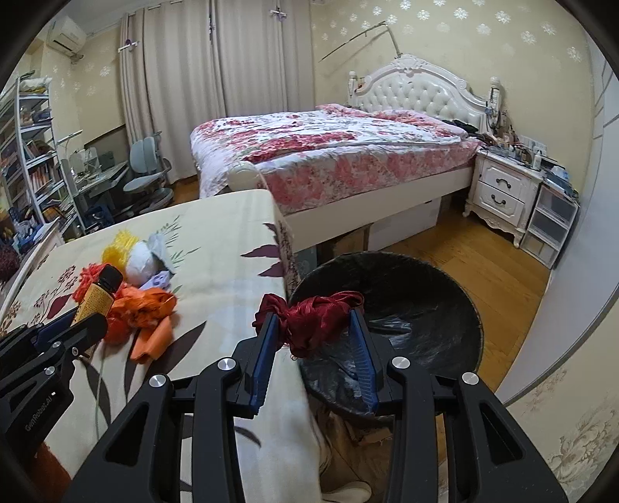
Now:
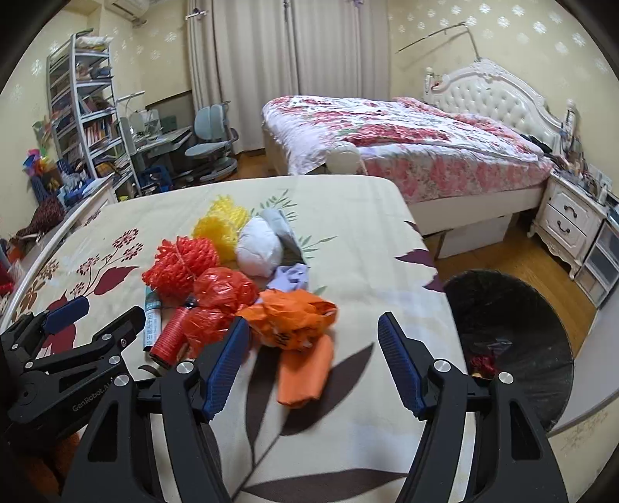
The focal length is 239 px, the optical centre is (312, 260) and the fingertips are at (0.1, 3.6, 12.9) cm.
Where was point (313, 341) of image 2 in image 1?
[158, 320]
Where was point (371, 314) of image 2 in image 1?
[209, 301]
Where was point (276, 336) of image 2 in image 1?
[130, 316]
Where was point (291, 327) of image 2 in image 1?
[135, 308]
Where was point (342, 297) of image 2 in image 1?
[191, 291]
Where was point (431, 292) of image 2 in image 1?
[265, 278]
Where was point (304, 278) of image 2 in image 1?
[163, 280]
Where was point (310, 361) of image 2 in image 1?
[154, 333]
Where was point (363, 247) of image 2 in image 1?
[218, 252]
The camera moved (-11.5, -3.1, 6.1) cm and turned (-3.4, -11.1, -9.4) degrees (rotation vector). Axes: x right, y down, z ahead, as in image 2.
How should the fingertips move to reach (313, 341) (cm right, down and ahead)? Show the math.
In image 1: (158, 320)
Lens distortion: too large to triangulate
Estimated depth ≈ 15.9 cm
Right of the camera ≈ 0.0 cm
Down from the camera ≈ 5.6 cm
From the fingertips = (right, down, depth) − fingertips = (0.0, 5.6, 15.9) − (0.1, 3.6, 12.9) = (-0.1, 2.0, 3.0) cm
Would the fingertips close on that exact spot? no
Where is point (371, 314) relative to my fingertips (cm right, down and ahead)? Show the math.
In image 1: (209, 301)
Lens distortion: too large to triangulate
Estimated depth ≈ 19.0 cm
Right of the camera ≈ 4.9 cm
Down from the camera ≈ 4.5 cm
From the fingertips = (right, down, depth) − fingertips = (4.9, 4.5, 19.0) − (0.1, 3.6, 12.9) = (4.8, 0.9, 6.1) cm
Would the fingertips close on that exact spot? no
